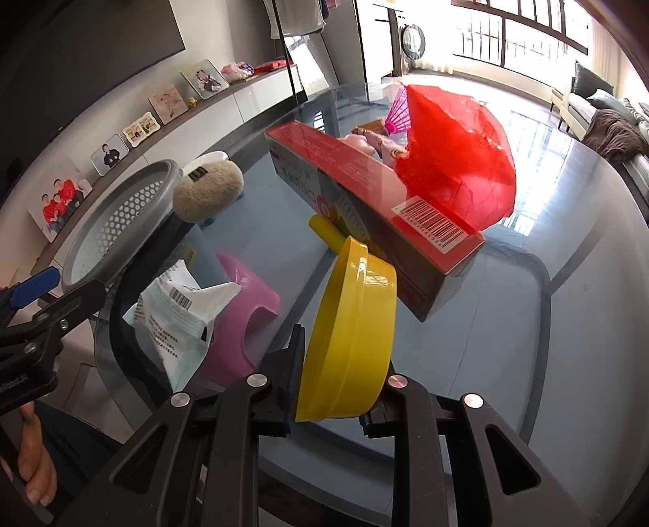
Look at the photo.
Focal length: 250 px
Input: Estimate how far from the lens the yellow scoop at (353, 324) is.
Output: Close to 71 mm.
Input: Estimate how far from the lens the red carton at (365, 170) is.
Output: Close to 142 mm.
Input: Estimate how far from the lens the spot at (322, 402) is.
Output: Close to 69 mm.
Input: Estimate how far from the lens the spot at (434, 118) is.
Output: Close to 94 mm.
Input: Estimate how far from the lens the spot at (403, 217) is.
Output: Close to 116 mm.
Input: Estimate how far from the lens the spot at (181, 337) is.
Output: Close to 121 mm.
